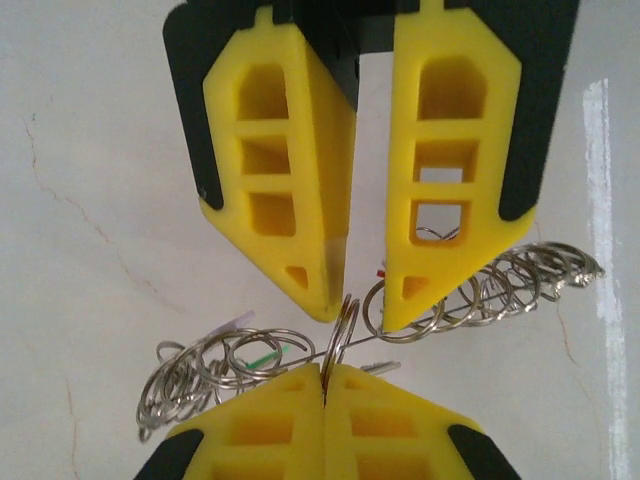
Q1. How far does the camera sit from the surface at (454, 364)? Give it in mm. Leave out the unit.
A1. 234

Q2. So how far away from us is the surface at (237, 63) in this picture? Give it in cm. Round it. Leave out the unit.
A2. 7

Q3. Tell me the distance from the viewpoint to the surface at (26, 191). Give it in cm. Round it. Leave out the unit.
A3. 34

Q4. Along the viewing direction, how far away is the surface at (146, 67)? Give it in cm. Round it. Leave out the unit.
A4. 32

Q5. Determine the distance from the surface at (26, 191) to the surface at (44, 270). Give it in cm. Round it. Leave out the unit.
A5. 7

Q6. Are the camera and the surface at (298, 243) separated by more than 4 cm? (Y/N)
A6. Y.

